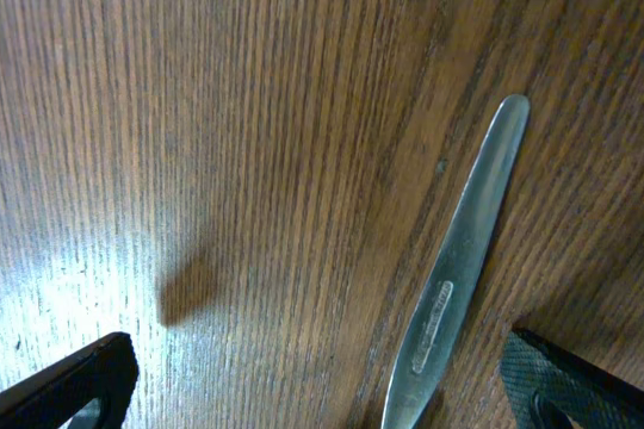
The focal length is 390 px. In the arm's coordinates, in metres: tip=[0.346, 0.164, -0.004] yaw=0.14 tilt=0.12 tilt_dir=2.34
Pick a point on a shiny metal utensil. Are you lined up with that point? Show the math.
Shiny metal utensil: pixel (449, 287)
Where the gripper would land: (319, 335)
Error right in the image ~ 0.029 m
Error up in the image ~ 0.020 m
Image right, in the arm's axes = (cos(yaw), sin(yaw)) = (cos(0.14), sin(0.14)) = (0.990, 0.140)
Image up, in the arm's axes = (-sin(yaw), cos(yaw)) = (-0.140, 0.990)
Move = error right * image right + error up * image up = 0.029 * (0.990, 0.140) + 0.020 * (-0.140, 0.990) = (0.026, 0.024) m
Target = tip + move = (0.346, 0.164) + (0.026, 0.024) = (0.372, 0.188) m
Distance to move = sqrt(0.026**2 + 0.024**2) = 0.035 m
Lined up (within 0.02 m)? 0.035 >= 0.02, so no
